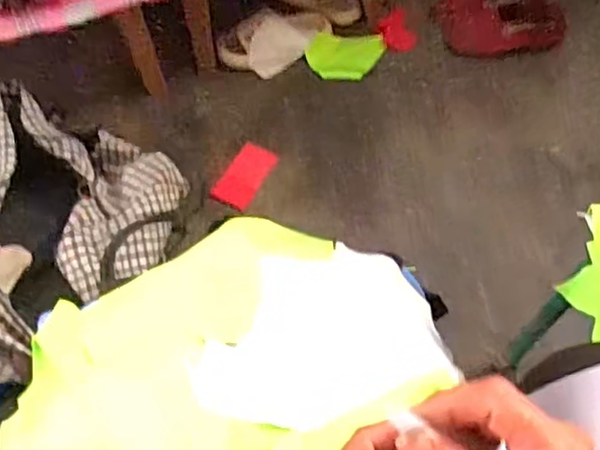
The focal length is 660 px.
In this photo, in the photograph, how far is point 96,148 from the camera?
1.094 m

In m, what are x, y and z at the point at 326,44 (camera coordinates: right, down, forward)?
(0.053, -0.358, 1.297)

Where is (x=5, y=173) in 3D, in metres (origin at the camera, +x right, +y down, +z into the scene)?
(-0.446, -0.078, 1.020)

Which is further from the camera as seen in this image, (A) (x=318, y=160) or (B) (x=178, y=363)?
(A) (x=318, y=160)

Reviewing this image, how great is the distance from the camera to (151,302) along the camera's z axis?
60.6 centimetres

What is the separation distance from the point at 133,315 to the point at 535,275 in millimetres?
681

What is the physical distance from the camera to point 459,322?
1013 mm

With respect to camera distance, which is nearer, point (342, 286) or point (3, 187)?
point (342, 286)

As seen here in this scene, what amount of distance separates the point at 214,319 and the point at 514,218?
2.063ft

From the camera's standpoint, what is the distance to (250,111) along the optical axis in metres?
1.224

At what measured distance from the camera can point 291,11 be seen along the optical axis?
1.299m

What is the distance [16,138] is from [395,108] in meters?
0.639

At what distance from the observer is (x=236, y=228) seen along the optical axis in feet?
2.085

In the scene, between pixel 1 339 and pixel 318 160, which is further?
pixel 318 160

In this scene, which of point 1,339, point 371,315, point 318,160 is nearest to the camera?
point 371,315

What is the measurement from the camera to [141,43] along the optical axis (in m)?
1.169

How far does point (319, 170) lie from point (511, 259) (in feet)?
1.153

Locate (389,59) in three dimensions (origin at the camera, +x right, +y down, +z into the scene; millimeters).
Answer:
(177, -326, 1287)

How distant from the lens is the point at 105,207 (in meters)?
1.026

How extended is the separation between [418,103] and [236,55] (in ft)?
1.167

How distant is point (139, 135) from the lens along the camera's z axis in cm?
115.9

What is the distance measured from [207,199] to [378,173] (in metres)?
0.293

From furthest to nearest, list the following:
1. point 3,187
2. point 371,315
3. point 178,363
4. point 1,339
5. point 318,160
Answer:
point 318,160 → point 3,187 → point 1,339 → point 371,315 → point 178,363
